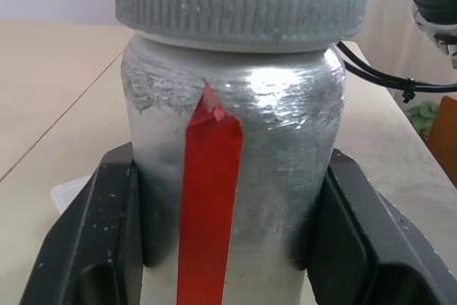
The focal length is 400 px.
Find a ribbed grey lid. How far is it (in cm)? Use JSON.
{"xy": [243, 6], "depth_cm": 5.8}
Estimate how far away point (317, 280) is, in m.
0.079
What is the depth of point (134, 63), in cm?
7.0
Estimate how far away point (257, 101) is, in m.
0.062
